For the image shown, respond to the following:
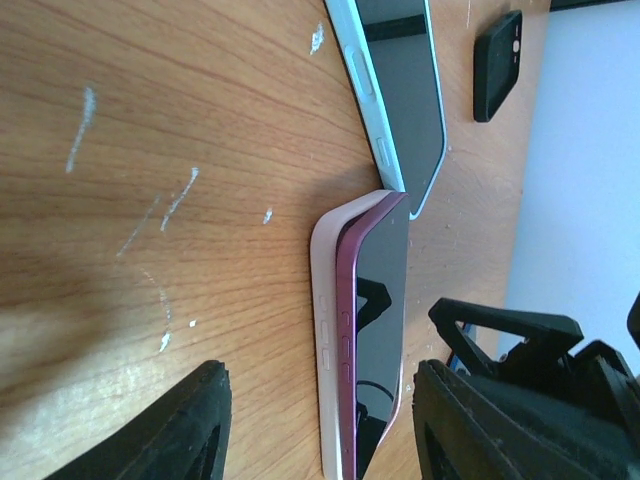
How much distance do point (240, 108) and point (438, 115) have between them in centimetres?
15.9

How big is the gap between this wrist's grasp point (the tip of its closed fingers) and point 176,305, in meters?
0.048

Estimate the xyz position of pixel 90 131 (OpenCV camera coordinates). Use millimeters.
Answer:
(-50, -24, 86)

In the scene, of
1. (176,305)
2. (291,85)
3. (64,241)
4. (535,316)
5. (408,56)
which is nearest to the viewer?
(64,241)

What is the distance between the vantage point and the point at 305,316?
170 millimetres

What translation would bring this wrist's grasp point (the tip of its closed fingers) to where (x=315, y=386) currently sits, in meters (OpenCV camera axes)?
(-0.002, 0.034, 0.090)

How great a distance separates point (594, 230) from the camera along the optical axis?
0.689 metres

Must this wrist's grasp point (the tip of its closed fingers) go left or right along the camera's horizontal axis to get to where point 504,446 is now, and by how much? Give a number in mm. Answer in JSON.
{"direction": "right", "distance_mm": 26}

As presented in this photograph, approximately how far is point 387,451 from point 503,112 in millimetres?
404

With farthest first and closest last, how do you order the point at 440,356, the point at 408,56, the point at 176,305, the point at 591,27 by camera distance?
the point at 591,27, the point at 440,356, the point at 408,56, the point at 176,305

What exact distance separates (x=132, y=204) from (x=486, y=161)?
417 mm

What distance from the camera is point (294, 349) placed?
0.544 feet

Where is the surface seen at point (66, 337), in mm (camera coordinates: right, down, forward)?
(-57, 22, 88)

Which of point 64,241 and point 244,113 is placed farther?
point 244,113

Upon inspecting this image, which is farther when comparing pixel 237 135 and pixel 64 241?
pixel 237 135

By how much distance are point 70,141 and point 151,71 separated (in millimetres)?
27

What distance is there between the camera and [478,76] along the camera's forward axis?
13.29 inches

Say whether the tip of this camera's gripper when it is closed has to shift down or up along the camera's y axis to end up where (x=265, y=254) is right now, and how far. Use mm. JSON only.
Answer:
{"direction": "up", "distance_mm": 30}

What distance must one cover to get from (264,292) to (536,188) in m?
0.746

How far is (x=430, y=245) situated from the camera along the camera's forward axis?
0.305m

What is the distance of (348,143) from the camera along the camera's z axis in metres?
0.179

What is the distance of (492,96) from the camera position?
38.5 cm

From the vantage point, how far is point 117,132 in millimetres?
91

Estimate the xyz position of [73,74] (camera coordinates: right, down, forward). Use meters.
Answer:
(-0.051, -0.035, 0.081)

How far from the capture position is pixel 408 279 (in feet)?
0.897

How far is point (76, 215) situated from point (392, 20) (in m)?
0.154

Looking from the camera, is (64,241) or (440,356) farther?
(440,356)
